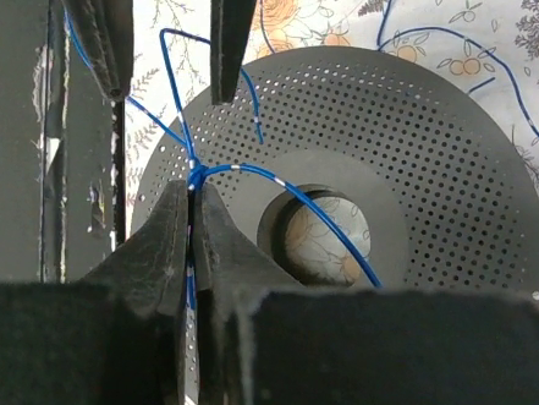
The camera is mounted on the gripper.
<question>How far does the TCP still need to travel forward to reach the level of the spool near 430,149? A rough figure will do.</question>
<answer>approx. 3 inches</answer>
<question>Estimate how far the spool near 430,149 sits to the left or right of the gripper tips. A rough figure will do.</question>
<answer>right 4 inches</answer>
